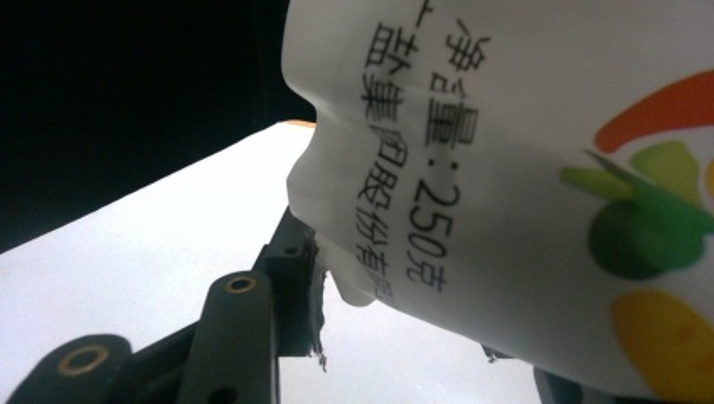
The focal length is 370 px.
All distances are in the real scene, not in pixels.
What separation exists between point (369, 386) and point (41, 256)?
0.262 metres

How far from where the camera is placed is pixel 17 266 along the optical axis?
261mm

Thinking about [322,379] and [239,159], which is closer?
[322,379]

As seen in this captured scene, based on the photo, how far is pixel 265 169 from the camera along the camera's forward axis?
1.340 feet

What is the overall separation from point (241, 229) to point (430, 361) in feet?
0.610

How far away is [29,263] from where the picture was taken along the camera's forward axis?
26.5cm

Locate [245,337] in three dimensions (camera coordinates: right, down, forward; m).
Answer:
(-0.019, 0.023, 0.062)

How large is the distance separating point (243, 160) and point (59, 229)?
0.183 m

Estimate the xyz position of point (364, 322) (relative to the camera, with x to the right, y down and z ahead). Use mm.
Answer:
(6, 75, 228)

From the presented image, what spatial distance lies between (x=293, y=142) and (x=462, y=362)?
0.350 metres

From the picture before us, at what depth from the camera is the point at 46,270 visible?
0.260 meters

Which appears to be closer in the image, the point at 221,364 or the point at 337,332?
the point at 221,364

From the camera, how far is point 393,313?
23.5 cm

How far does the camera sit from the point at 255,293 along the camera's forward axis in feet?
0.244

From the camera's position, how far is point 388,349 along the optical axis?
212 millimetres

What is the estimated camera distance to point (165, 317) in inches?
8.99

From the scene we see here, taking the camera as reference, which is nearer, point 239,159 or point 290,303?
point 290,303

